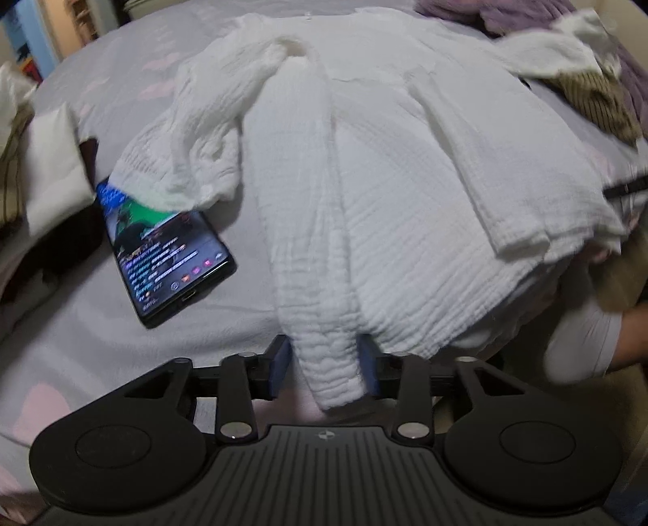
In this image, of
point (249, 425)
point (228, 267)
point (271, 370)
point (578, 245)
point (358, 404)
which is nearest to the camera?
point (249, 425)

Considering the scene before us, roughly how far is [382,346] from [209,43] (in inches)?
21.71

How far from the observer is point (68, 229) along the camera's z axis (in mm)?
164

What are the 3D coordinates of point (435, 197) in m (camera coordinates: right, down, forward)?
(0.080, -0.055, 0.208)

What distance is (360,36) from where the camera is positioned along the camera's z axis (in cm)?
37.6

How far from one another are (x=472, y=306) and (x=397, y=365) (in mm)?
101

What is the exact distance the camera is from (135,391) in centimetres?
7.2

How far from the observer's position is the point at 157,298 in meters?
0.165

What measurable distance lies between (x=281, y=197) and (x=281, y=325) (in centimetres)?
8.7

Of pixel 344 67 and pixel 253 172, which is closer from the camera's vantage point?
pixel 253 172

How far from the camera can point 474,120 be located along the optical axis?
0.265m

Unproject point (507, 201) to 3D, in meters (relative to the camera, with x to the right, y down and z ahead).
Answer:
(0.137, -0.053, 0.196)

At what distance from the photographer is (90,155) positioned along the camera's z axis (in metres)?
0.232

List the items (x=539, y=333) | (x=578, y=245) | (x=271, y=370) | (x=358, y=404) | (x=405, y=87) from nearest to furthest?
1. (x=271, y=370)
2. (x=358, y=404)
3. (x=578, y=245)
4. (x=405, y=87)
5. (x=539, y=333)

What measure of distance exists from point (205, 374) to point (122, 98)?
0.449 m

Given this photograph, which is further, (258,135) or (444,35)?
(444,35)

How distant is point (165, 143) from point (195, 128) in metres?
0.047

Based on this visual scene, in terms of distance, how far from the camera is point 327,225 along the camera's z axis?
186 mm

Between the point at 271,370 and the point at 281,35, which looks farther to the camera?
the point at 281,35

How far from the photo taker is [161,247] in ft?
0.596

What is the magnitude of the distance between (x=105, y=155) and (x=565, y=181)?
18.97 inches

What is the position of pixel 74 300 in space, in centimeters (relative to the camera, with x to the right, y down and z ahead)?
(-19.0, 2.1, 16.8)

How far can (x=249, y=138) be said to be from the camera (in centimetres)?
22.4
